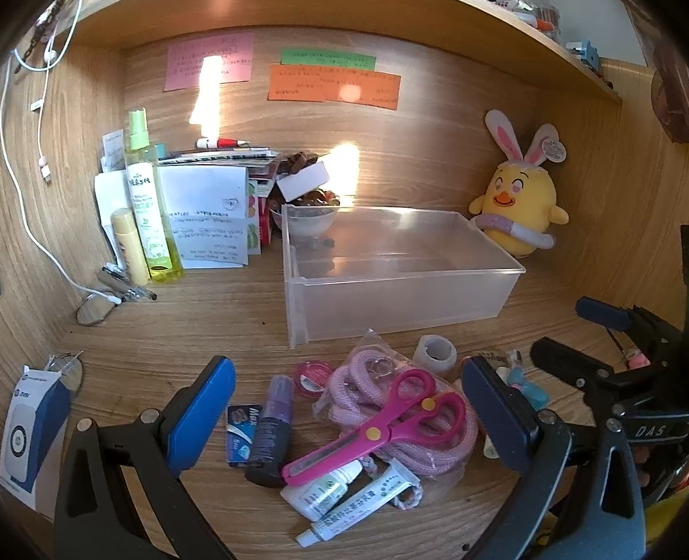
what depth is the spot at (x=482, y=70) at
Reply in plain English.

That's 0.34 meters.

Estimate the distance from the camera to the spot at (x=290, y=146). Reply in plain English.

Roughly 0.40 meters.

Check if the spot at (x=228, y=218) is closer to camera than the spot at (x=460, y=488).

No.

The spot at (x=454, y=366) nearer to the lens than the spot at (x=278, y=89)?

Yes.

